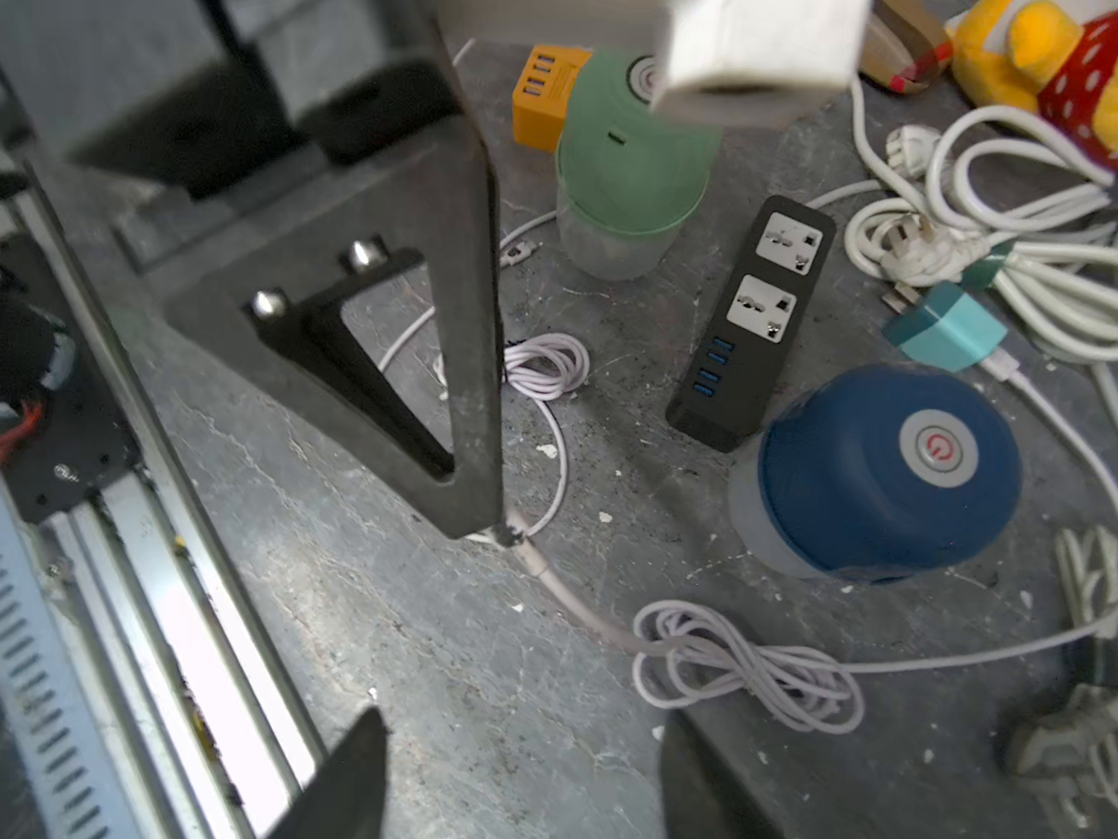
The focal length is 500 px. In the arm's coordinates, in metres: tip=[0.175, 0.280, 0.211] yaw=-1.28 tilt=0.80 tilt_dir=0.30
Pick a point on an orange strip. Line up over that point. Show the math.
Orange strip: pixel (545, 92)
Going straight down, the gripper lands at: (537, 667)
Offset right in the picture ~ 0.003 m
Offset up in the picture ~ 0.342 m
Picture right, in the arm's axes = (cos(yaw), sin(yaw)) = (cos(-1.28), sin(-1.28)) = (0.287, -0.958)
Picture up, in the arm's axes = (-sin(yaw), cos(yaw)) = (0.958, 0.287)
Move = offset right * picture right + offset up * picture up = 0.003 * (0.287, -0.958) + 0.342 * (0.958, 0.287) = (0.328, 0.095) m
Goal = tip + move = (0.175, 0.280) + (0.328, 0.095) = (0.503, 0.375) m
Length of the move = sqrt(0.328**2 + 0.095**2) = 0.341 m
Already lined up (within 0.02 m)? 0.341 >= 0.02, so no
